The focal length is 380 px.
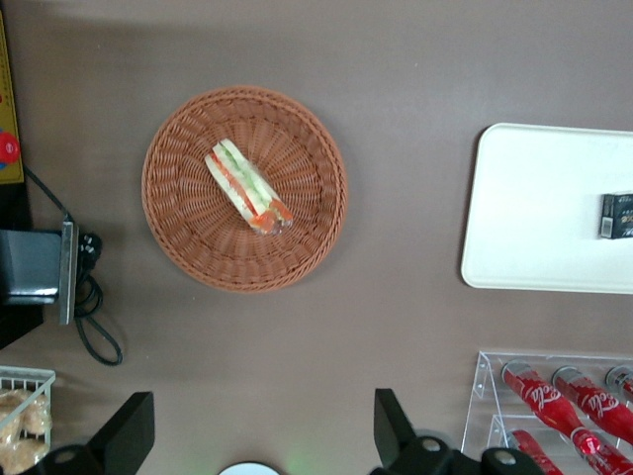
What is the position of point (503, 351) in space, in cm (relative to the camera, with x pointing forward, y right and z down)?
(68.0, 33.0, 19.5)

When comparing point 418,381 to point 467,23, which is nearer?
point 467,23

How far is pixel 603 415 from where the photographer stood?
0.591 metres

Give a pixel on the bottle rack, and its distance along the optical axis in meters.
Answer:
(554, 417), 0.573 meters

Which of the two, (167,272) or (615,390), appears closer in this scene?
(167,272)

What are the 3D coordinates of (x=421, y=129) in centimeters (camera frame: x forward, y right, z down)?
(59.1, 15.9, -17.5)

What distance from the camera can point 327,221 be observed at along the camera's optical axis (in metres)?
0.573

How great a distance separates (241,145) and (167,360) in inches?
15.25

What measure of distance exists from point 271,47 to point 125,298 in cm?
45.9

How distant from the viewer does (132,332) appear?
64.5 centimetres

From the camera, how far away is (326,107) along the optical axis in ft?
1.897

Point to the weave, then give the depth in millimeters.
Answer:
[197, 229], 599 millimeters

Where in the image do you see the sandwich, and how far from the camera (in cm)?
[247, 186], 49.6 cm

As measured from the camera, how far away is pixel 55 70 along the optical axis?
553mm

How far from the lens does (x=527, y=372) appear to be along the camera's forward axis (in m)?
0.659

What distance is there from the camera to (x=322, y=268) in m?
0.633

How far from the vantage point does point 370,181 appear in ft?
1.986

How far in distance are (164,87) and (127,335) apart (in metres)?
0.408

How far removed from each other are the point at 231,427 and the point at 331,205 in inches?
17.56
